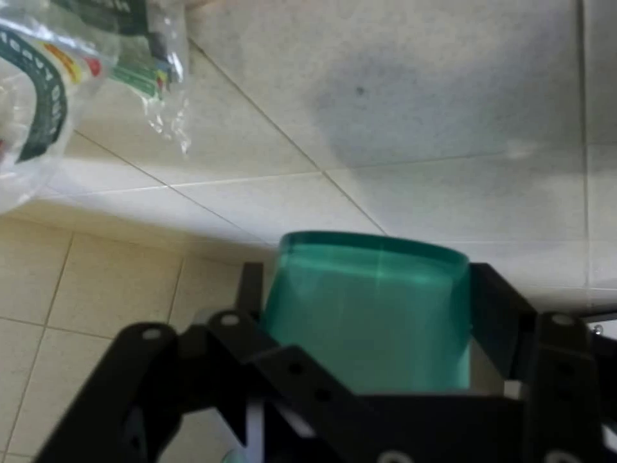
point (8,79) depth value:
6.6 inches
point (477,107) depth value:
6.3 inches
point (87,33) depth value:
5.2 inches
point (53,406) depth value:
16.2 inches
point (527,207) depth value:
9.1 inches
